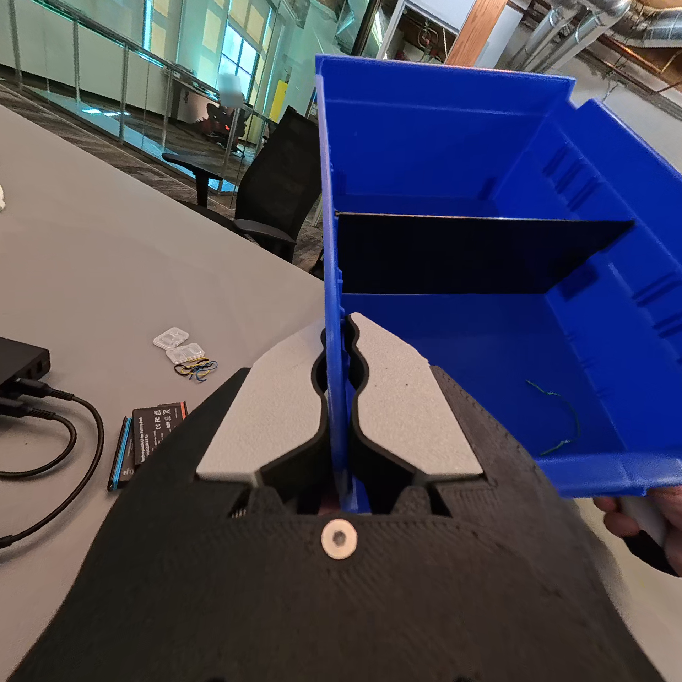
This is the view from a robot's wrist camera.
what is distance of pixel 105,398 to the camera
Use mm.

252 mm

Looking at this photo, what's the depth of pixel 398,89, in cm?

22.5 cm

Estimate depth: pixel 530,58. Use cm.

283.6 cm

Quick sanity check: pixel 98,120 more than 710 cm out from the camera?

no

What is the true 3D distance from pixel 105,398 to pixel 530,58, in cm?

438.0 cm

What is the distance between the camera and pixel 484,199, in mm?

306 mm

